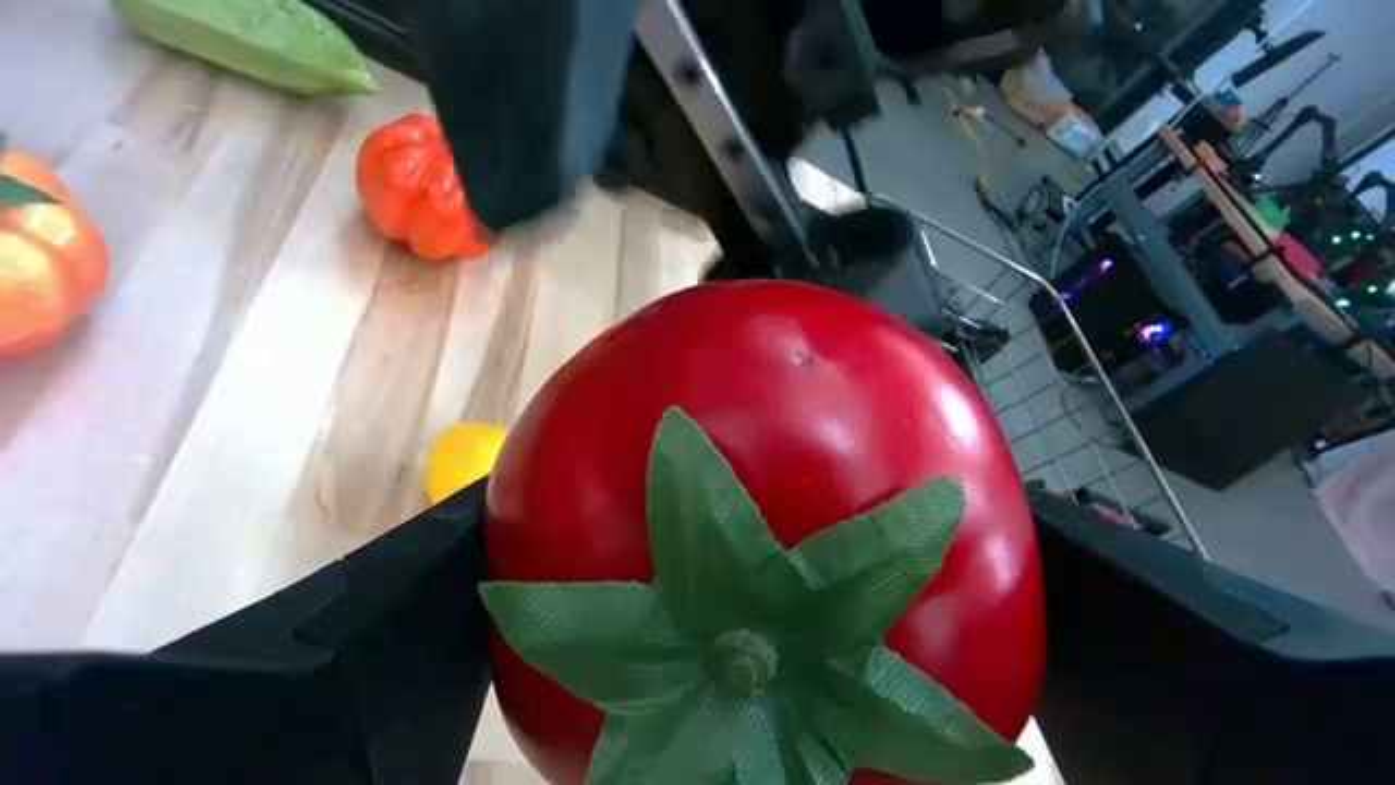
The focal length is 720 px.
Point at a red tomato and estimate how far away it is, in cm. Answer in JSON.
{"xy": [840, 411], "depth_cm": 7.1}
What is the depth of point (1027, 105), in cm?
511.9
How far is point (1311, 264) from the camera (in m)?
2.835
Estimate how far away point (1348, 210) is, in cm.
317.1
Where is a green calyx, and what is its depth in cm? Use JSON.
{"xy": [733, 666], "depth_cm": 6.7}
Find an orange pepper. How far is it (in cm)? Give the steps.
Pixel: (408, 182)
Opposite edges: (383, 128), (444, 258)
Apparent span = sqrt((444 - 383)^2 + (258 - 128)^2) = 144 px
Physical span: about 7.1 cm
Distance = focal length * physical span / apparent span = 720 * 7.1 / 144 = 35.5 cm
